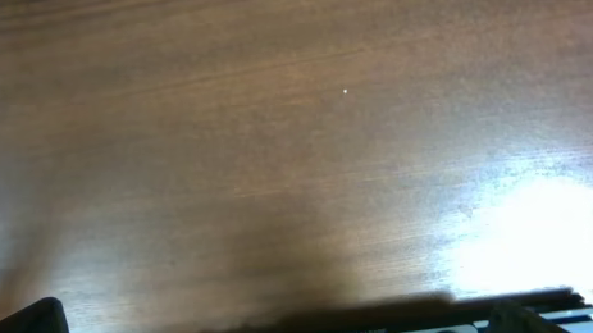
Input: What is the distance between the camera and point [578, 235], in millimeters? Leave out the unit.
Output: 373
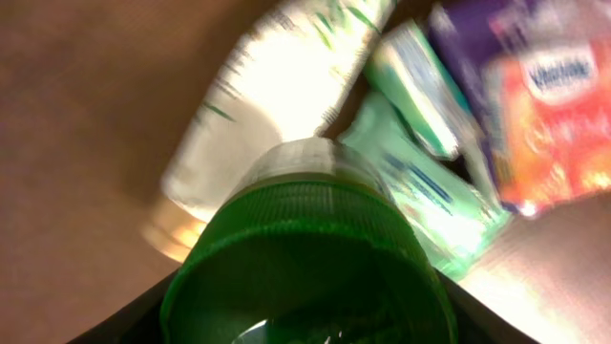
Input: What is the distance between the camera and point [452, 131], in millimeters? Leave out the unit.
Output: 176
